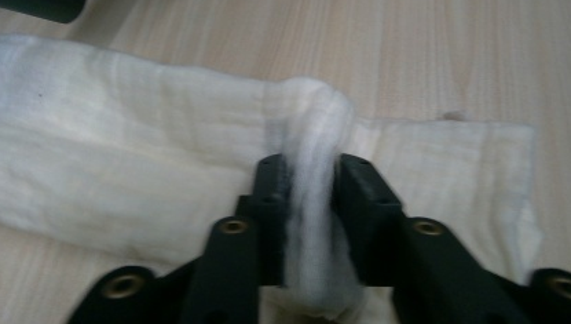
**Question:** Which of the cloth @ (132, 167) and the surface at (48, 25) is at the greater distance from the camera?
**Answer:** The surface at (48, 25)

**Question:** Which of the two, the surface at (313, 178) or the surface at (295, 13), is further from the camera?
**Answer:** The surface at (295, 13)

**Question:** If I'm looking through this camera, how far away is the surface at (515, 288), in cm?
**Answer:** 6.1 centimetres

